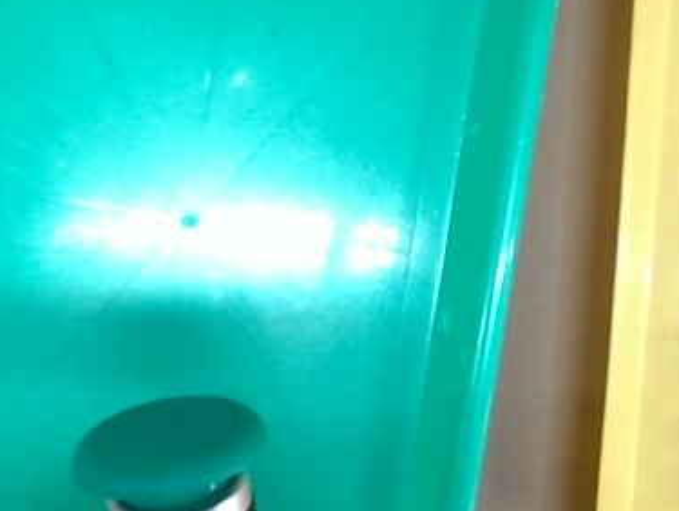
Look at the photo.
[request] Give me the depth of the point at (171, 428).
1) 220 mm 2) 145 mm 3) 333 mm
[reply] 2)
[request] The point at (62, 144) or the point at (659, 475), which one's closer?
1) the point at (659, 475) 2) the point at (62, 144)
[reply] 2)
[request] Between the point at (670, 169) and the point at (47, 390), which is further from where the shot was taken?
1) the point at (670, 169) 2) the point at (47, 390)
[reply] 1)
[request] For the log: distance between the point at (670, 169) and the point at (171, 428)?
1) 969 mm 2) 256 mm 3) 1886 mm 4) 498 mm
[reply] 2)
[request] Quick one: depth of the point at (13, 432)?
1) 259 mm 2) 166 mm
[reply] 1)
[request] Quick one: depth of the point at (453, 209)?
1) 297 mm 2) 199 mm 3) 134 mm
[reply] 1)
[request] How far are the point at (13, 432) and the point at (62, 144) from each other?
1) 115 mm 2) 688 mm 3) 209 mm 4) 379 mm
[reply] 1)
